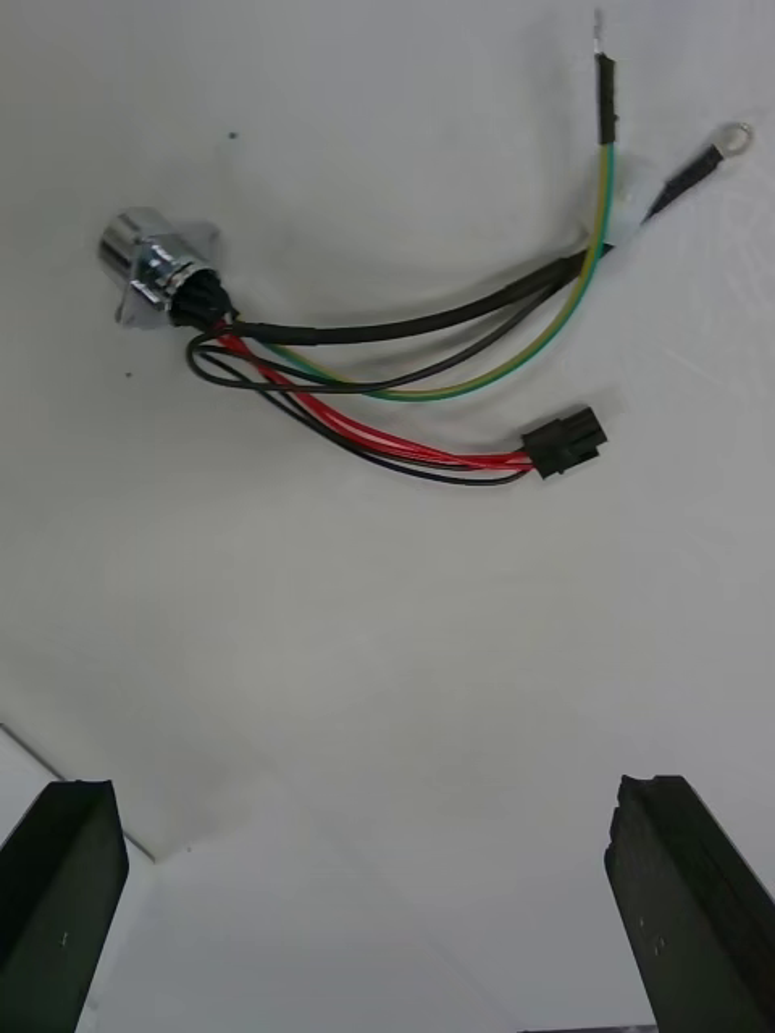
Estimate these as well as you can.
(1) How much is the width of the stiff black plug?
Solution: Probably around 0.7 inches.
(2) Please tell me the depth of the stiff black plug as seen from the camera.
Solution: Estimated at 8.7 inches.
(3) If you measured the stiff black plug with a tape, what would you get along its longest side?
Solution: Best guess, 1.0 inches.
